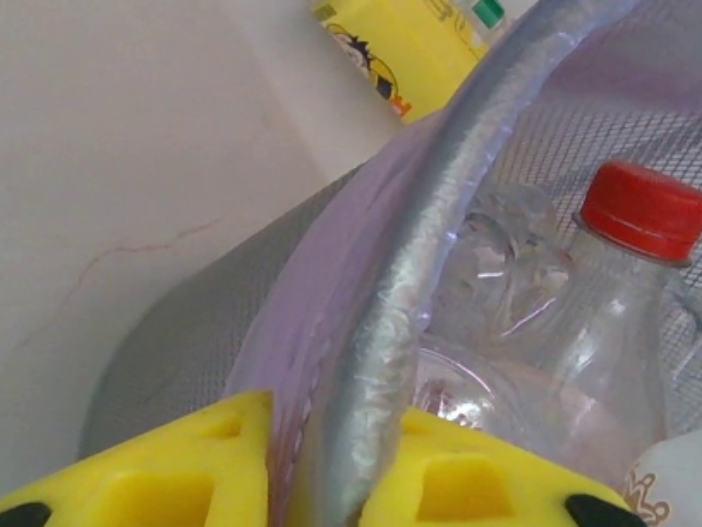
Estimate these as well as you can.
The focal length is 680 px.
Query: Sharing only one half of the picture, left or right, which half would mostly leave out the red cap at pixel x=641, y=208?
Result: left
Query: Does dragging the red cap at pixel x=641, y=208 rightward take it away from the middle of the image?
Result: yes
